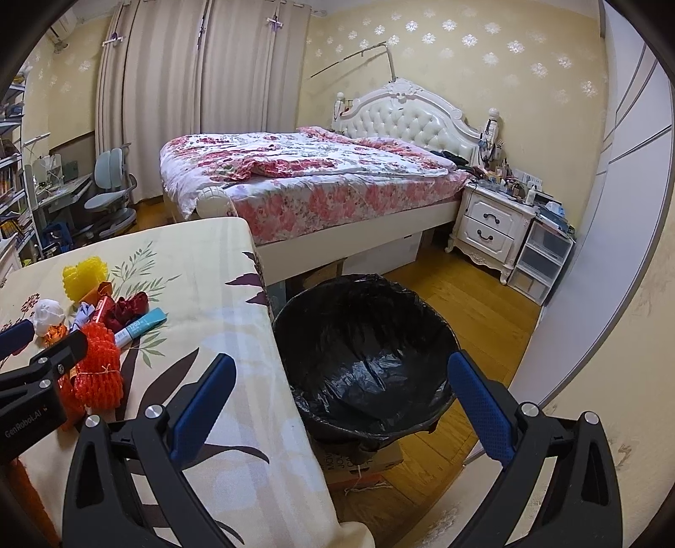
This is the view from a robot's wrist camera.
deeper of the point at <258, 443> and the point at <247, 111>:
the point at <247, 111>
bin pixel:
<362, 354>
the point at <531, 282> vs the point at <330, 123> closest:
the point at <531, 282>
